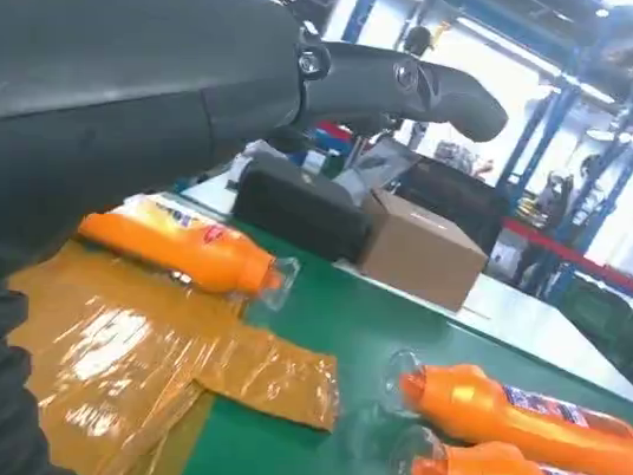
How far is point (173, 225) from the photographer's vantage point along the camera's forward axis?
1.804ft

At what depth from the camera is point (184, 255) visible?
549mm

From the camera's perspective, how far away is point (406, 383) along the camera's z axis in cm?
49.9

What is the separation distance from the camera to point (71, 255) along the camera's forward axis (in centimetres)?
53.3

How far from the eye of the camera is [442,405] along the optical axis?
478mm

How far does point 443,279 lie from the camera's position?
3.019 ft

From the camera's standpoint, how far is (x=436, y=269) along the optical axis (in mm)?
915

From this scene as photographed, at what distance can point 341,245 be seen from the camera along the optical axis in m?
0.908

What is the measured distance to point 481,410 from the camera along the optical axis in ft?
1.543
